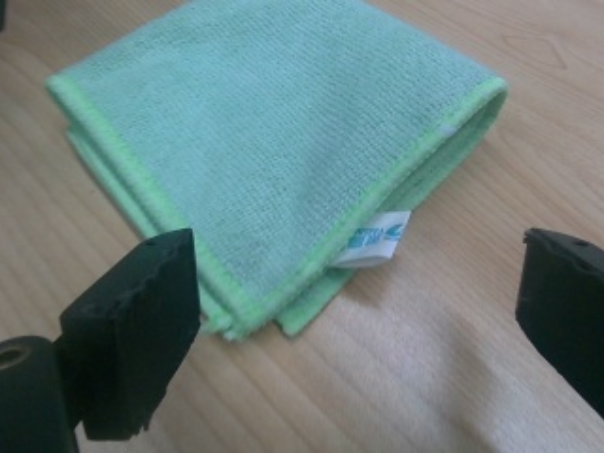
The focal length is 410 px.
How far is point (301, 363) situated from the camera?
0.12 meters

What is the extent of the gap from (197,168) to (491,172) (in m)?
0.11

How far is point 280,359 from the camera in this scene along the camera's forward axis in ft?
0.41

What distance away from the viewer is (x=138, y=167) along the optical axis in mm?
146

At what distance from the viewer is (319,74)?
14.7 cm

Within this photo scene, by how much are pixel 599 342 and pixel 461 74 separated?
3.68 inches

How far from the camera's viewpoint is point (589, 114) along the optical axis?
160mm

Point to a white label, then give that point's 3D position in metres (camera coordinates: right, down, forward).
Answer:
[378,236], at (0.023, 0.003, 0.123)

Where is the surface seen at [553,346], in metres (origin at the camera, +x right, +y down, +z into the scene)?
(0.052, 0.025, 0.082)

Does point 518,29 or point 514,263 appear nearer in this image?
point 514,263

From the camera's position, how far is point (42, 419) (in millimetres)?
51

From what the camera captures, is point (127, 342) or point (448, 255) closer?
point (127, 342)

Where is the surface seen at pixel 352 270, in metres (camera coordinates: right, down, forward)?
(0.017, 0.015, 0.135)

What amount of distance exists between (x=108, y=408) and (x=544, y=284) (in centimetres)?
8.5

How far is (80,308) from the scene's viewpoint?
0.07 metres

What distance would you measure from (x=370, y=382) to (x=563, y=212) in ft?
0.30

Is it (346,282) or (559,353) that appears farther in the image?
(346,282)

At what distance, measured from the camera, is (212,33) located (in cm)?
16.2
